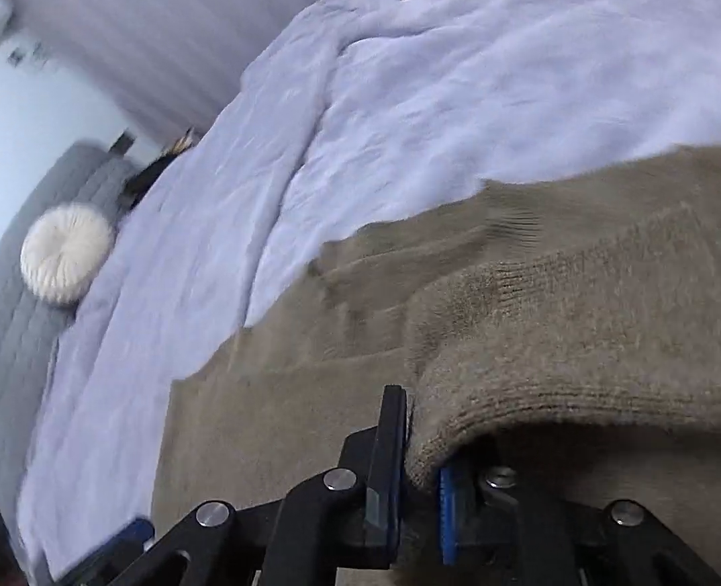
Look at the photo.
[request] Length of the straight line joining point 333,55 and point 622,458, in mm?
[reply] 673
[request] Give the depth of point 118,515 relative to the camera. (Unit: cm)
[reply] 33.8
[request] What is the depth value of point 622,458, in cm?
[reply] 10.0
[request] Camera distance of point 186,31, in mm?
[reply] 1487
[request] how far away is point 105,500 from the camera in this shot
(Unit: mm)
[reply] 373
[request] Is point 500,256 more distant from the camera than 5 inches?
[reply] Yes.
